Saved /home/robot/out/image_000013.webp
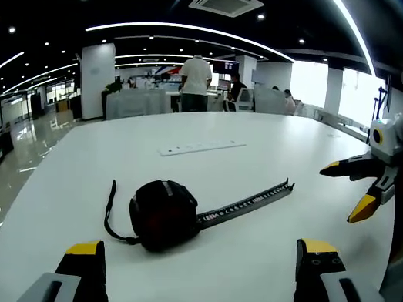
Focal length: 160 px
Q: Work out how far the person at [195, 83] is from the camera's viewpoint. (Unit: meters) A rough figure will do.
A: 2.7 meters
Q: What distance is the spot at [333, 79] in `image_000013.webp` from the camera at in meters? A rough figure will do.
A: 3.8 meters
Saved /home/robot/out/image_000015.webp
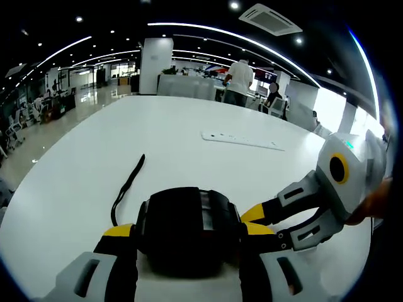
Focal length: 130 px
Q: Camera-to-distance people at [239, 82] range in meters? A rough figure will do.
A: 2.3 meters
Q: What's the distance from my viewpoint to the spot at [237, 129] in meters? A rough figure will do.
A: 0.4 meters
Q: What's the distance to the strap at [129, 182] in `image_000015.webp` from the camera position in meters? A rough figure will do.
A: 0.2 meters
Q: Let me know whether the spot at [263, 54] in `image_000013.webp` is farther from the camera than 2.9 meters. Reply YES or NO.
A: YES
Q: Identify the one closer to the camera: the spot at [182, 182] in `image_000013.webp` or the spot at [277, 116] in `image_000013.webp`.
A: the spot at [182, 182] in `image_000013.webp`
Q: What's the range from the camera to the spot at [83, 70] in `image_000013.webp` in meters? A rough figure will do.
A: 3.8 meters
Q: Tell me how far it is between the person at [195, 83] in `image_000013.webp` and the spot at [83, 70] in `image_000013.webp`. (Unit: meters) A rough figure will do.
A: 4.1 meters
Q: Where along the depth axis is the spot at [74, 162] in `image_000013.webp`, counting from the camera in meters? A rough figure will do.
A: 0.4 meters
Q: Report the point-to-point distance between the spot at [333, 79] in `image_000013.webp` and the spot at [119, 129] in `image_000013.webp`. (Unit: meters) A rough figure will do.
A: 6.2 meters
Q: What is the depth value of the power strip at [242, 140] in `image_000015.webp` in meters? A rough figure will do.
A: 0.4 meters
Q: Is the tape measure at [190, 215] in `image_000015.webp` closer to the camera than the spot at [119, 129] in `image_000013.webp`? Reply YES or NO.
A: YES
